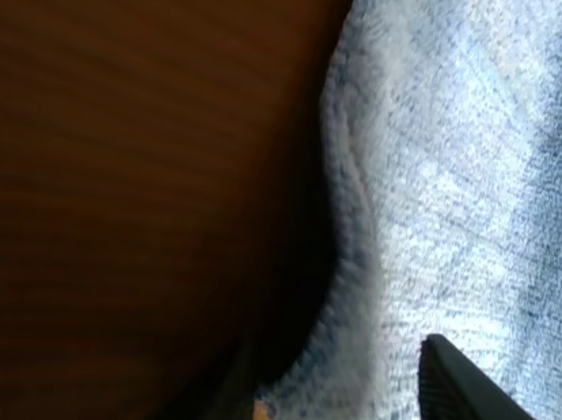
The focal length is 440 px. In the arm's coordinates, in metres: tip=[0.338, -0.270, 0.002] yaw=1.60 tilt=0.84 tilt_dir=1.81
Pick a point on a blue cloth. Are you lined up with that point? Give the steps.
Blue cloth: pixel (489, 96)
Going straight down, the gripper lands at: (323, 355)
Error right in the picture ~ 0.087 m
Error up in the picture ~ 0.050 m
Picture right, in the arm's axes = (cos(yaw), sin(yaw)) = (cos(1.60), sin(1.60)) = (-0.029, 1.000)
Picture up, in the arm's axes = (-sin(yaw), cos(yaw)) = (-1.000, -0.029)
Move = error right * picture right + error up * picture up = 0.087 * (-0.029, 1.000) + 0.050 * (-1.000, -0.029) = (-0.053, 0.086) m
New position = tip + move = (0.338, -0.270) + (-0.053, 0.086) = (0.285, -0.184) m
Distance to move = sqrt((-0.053)**2 + 0.086**2) = 0.101 m
Lined up (within 0.02 m)? 0.101 >= 0.02, so no
